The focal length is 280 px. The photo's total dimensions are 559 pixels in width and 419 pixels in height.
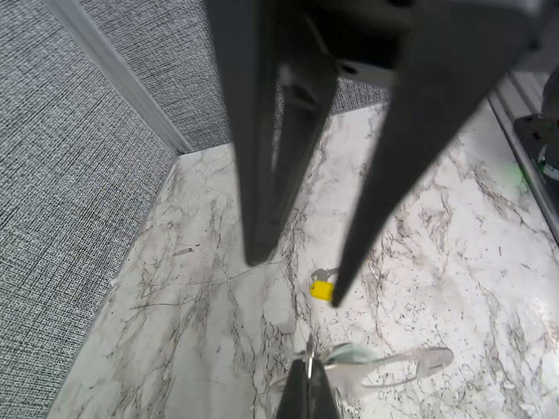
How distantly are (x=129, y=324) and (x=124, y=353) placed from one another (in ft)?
0.15

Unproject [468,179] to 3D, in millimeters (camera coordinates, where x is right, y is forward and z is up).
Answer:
(273, 372, 40)

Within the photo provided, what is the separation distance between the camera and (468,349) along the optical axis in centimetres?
26.2

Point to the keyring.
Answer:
(402, 362)

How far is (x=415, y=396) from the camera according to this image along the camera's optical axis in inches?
10.23

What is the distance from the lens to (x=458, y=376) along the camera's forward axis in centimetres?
25.4

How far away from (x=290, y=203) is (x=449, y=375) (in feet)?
0.90

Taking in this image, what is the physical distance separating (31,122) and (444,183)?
27.60 inches

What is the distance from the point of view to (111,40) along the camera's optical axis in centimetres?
64.0

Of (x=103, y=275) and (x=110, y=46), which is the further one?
(x=110, y=46)

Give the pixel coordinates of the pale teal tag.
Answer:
[352, 352]

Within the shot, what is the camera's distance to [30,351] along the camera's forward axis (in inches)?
18.81

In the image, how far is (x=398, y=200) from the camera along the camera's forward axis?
6.4 cm

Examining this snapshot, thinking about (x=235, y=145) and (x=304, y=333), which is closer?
(x=235, y=145)

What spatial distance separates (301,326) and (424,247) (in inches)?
7.41

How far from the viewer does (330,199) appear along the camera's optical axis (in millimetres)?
457

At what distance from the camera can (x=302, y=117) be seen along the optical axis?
11.0cm

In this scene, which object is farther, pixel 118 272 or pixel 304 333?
pixel 118 272

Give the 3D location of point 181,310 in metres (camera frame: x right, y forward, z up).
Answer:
(-0.153, 0.453, -0.152)
